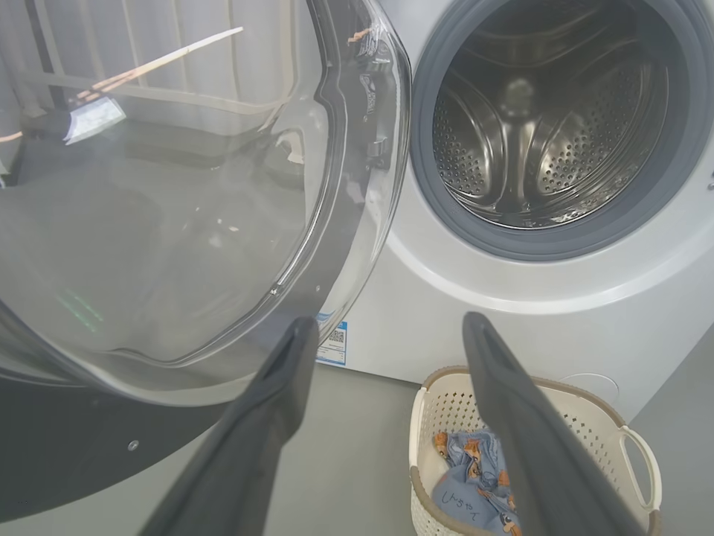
Q: Report the depth value at the spot at pixel (653,203).
A: About 38.2 cm.
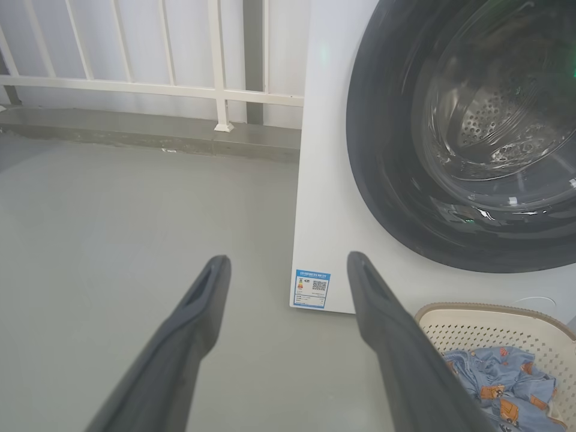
Q: Report the depth value at the spot at pixel (104,348).
A: About 53.0 cm.
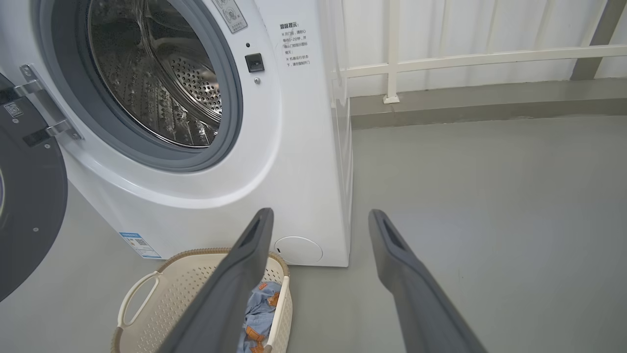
Q: Report the depth value at the spot at pixel (534,275).
A: About 45.8 cm.
